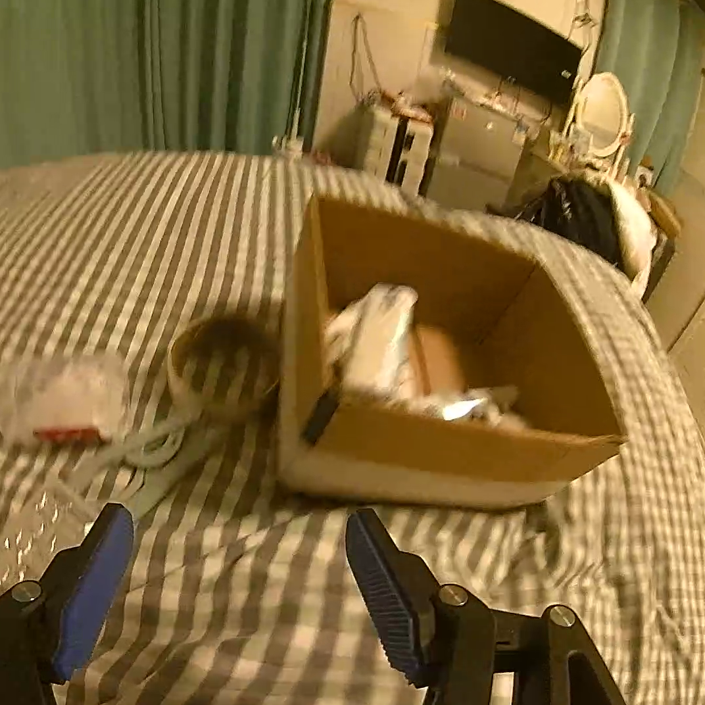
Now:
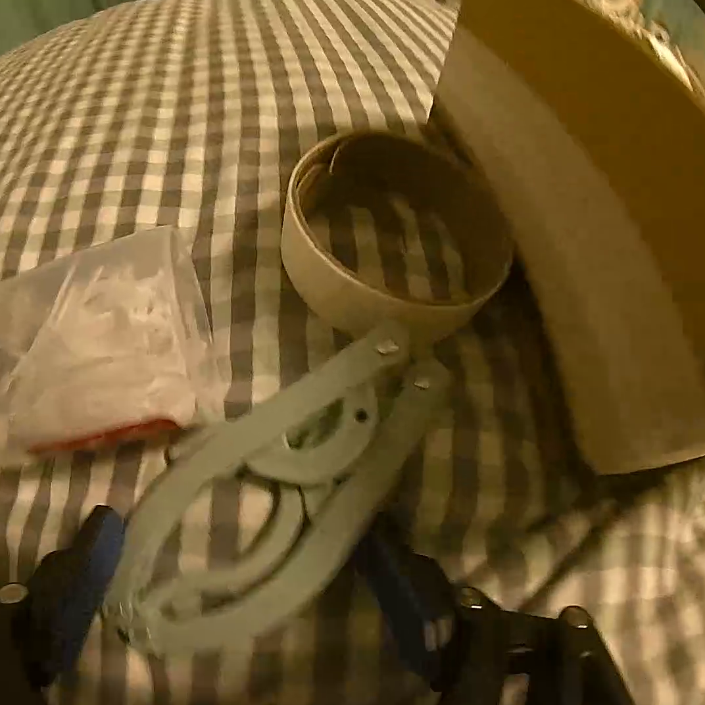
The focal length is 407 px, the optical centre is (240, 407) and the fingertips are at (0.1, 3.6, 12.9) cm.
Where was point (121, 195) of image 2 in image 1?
[104, 325]
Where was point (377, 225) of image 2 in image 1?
[225, 362]
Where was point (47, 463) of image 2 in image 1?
[37, 447]
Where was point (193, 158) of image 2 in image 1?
[146, 311]
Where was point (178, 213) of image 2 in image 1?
[130, 343]
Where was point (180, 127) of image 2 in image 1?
[146, 288]
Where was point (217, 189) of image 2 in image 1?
[152, 333]
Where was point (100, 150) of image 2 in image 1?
[100, 292]
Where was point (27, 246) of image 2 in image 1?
[50, 339]
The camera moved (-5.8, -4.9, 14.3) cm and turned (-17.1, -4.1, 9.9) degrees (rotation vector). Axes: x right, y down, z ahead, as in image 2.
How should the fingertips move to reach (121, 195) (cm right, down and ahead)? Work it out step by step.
Match in image 1: (104, 325)
Lens distortion: too large to triangulate
Depth ~ 16.1 cm
Right of the camera ~ -5.4 cm
Down from the camera ~ -9.6 cm
Offset = (right, down, depth) - fingertips = (-5.4, -9.6, 16.1) - (0.1, 3.6, 12.9) = (-5.5, -13.2, 3.2) cm
Between the fingers? no
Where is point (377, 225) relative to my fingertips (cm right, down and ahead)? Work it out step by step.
Match in image 1: (225, 362)
Lens distortion: too large to triangulate
Depth ~ 14.0 cm
Right of the camera ~ 5.3 cm
Down from the camera ~ -7.1 cm
Offset = (right, down, depth) - fingertips = (5.3, -7.1, 14.0) - (0.1, 3.6, 12.9) = (5.2, -10.7, 1.1) cm
Between the fingers? no
